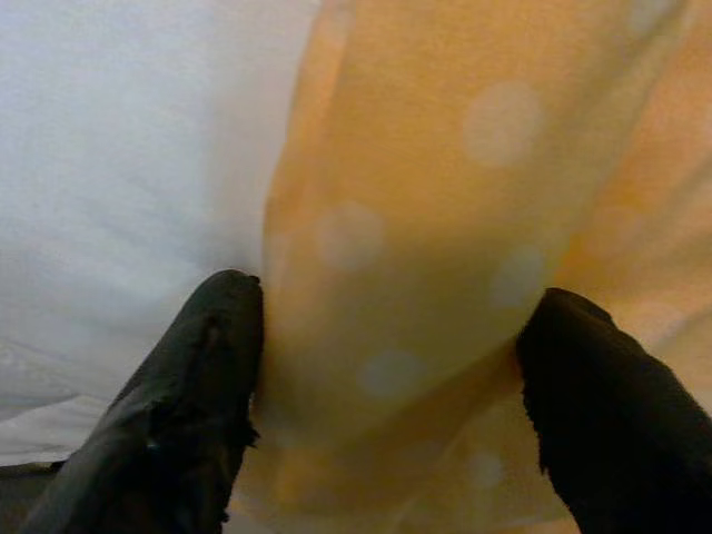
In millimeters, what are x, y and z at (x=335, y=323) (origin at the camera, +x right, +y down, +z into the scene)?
(-3, 10, 73)

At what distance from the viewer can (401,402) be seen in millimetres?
77

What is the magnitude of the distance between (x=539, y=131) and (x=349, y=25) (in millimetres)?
30

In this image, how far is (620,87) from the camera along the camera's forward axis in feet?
0.210

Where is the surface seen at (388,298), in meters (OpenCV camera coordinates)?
(0.005, 0.005, 0.068)

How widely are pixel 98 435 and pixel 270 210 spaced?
4.7 centimetres

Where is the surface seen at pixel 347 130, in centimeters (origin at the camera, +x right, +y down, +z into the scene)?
(-0.1, -1.9, 6.6)

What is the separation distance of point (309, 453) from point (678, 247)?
0.084m

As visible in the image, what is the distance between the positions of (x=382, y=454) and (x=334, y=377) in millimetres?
21

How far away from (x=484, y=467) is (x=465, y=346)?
4.0 cm

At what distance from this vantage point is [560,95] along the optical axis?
6.1 cm

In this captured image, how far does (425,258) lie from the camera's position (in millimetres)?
66

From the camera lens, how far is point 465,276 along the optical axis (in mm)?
67

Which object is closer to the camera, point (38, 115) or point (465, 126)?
point (465, 126)

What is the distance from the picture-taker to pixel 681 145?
0.258 feet

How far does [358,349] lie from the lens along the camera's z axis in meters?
0.073

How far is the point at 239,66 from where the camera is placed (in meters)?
0.086

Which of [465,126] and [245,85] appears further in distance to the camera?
[245,85]

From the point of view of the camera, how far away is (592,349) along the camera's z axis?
70mm

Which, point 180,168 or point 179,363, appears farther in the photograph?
point 180,168

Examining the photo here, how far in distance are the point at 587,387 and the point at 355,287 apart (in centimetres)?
3.9
